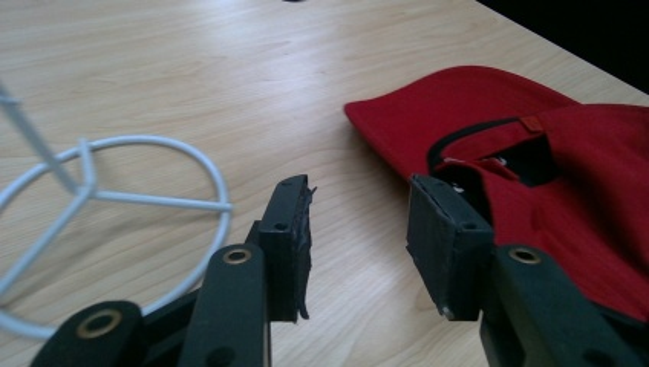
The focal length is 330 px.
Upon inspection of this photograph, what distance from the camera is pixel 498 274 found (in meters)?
0.07

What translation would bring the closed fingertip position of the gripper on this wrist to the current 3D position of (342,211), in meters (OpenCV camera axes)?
(0.007, 0.023, 0.116)

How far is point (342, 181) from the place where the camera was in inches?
9.43

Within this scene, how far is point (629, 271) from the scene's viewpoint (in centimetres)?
19.3

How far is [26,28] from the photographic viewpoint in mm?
313

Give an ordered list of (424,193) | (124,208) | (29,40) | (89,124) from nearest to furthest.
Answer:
1. (424,193)
2. (124,208)
3. (89,124)
4. (29,40)

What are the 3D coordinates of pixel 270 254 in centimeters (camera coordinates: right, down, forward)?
(-1.2, 1.6, 7.3)

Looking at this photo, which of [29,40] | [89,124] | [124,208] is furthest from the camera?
[29,40]

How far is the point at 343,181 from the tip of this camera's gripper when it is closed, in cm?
13.2

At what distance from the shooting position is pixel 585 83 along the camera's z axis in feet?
1.20

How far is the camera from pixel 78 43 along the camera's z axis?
30.7cm

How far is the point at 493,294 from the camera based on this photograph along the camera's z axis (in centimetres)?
7.1

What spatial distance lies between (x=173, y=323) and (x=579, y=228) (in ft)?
0.80

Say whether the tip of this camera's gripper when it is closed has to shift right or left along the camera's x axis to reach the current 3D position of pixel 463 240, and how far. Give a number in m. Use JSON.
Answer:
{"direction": "right", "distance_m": 0.026}

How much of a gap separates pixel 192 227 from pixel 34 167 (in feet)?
0.37

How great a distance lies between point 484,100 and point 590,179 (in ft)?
0.34

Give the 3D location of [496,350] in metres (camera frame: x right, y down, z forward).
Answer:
(0.035, 0.034, 0.067)

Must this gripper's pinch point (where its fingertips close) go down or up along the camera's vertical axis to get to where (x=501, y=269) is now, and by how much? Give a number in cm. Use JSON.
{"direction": "down", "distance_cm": 2.2}

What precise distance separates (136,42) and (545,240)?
0.38m

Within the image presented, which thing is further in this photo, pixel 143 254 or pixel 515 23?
pixel 515 23

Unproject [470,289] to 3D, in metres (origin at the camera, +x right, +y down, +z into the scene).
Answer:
(0.034, 0.025, 0.077)

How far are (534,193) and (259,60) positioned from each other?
0.26 metres

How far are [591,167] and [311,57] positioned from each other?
9.90 inches

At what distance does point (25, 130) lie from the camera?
0.14 m

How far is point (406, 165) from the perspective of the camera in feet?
0.73

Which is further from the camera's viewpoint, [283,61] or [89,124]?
[283,61]

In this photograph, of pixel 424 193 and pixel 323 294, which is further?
pixel 323 294
